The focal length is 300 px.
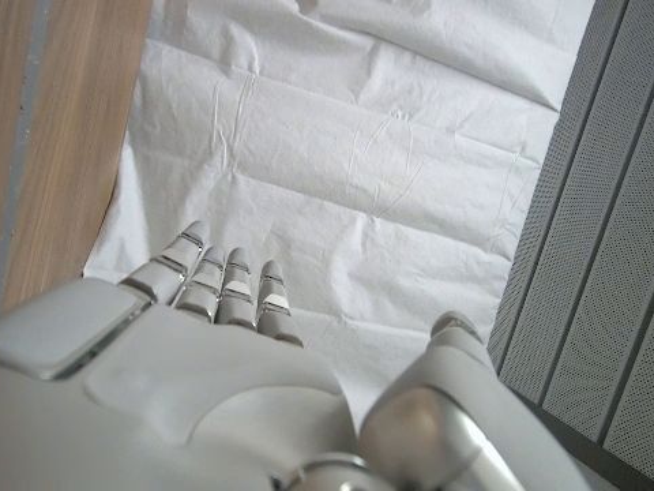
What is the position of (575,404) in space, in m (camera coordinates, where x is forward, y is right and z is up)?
(1.206, 0.880, -0.529)

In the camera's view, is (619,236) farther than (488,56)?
Yes

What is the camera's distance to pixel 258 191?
57.5 cm

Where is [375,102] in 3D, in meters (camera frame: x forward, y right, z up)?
(0.637, 0.093, 0.266)

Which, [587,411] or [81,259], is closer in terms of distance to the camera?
[81,259]

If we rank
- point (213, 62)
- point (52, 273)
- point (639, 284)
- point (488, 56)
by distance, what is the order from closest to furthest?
point (52, 273) < point (213, 62) < point (488, 56) < point (639, 284)

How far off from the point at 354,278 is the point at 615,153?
50.10 inches

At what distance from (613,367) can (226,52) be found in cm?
146.1

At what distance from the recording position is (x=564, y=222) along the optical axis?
4.563 feet

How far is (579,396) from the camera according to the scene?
120.3cm

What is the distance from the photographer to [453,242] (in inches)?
28.61

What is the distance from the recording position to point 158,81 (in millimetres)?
503

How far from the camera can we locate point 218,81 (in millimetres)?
535

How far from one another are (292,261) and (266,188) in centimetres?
14.4

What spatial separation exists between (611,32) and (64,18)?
6.312ft

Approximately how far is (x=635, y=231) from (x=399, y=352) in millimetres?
1044

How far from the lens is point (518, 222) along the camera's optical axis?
767mm

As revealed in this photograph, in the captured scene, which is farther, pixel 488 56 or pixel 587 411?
pixel 587 411

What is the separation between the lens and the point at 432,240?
2.330 feet

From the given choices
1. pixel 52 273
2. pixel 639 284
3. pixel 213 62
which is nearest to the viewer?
pixel 52 273

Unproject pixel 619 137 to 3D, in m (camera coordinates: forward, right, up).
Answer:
(1.320, 1.094, 0.379)

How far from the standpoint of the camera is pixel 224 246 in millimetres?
568

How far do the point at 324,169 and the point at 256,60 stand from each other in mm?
225
